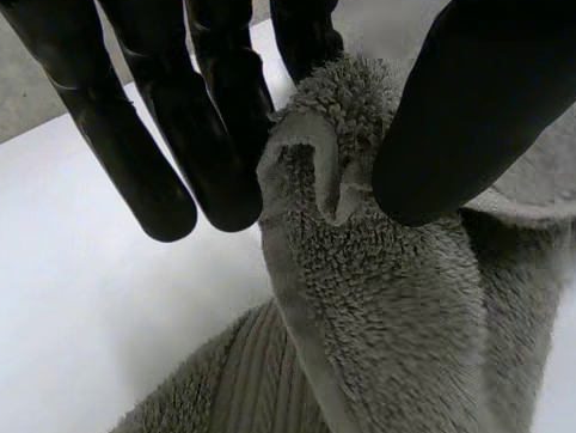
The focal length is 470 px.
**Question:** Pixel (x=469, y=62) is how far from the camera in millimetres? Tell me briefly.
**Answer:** Close to 71 millimeters.

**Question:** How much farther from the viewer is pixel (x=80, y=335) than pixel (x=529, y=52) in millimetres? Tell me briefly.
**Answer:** About 165 millimeters further away.

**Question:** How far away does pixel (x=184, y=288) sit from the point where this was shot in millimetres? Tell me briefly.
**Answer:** Depth: 240 millimeters.

